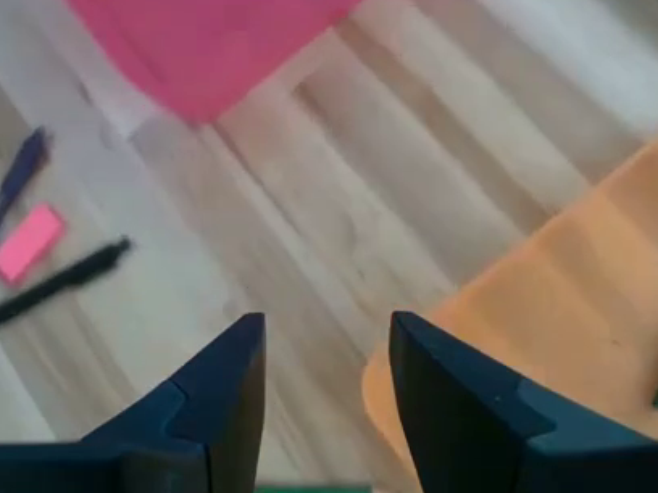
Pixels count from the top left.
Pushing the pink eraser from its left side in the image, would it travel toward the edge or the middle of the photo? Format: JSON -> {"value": "the middle"}
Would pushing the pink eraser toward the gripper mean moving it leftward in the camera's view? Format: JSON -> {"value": "no"}
